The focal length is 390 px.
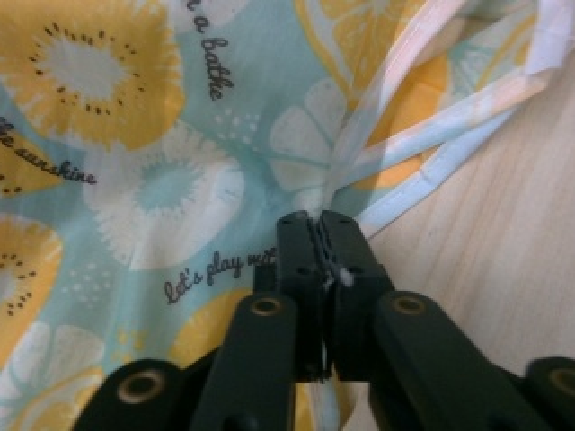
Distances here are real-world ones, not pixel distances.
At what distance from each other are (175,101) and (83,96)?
0.03 m

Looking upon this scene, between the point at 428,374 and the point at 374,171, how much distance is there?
0.166 ft

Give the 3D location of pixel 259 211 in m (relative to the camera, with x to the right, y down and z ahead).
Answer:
(-0.006, -0.001, 0.090)

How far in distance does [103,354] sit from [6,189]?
0.05 meters

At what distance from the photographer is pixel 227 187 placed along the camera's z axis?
0.09 metres

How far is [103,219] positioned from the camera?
0.10 meters

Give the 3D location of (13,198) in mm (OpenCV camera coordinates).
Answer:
(-77, -5, 107)

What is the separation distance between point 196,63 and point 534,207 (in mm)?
92

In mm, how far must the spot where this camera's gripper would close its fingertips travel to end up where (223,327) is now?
38

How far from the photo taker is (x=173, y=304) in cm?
8.8

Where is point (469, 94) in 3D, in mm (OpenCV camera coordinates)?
(40, -27, 86)

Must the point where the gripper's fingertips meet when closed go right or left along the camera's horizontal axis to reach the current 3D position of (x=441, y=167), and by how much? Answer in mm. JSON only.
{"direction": "right", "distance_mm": 27}

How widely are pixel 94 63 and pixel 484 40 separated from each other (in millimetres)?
93

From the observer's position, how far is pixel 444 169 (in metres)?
0.09

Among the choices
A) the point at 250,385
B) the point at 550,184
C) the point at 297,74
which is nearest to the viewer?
the point at 250,385

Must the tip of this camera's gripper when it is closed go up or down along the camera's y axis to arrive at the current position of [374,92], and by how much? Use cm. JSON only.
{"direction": "up", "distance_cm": 3.4}

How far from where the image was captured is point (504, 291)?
102mm

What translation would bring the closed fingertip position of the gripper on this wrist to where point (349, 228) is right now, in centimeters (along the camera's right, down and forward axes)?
(0.5, -0.5, -2.8)

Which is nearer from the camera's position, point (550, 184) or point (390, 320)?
point (390, 320)

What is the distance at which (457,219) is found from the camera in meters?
0.11

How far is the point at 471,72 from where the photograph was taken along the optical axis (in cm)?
8.5

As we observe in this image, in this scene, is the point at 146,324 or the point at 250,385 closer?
the point at 250,385

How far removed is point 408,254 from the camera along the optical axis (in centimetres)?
10.8

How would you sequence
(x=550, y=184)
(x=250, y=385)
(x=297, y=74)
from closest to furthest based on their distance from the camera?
1. (x=250, y=385)
2. (x=297, y=74)
3. (x=550, y=184)

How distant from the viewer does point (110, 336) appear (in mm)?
102

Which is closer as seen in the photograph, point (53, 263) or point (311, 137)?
point (311, 137)
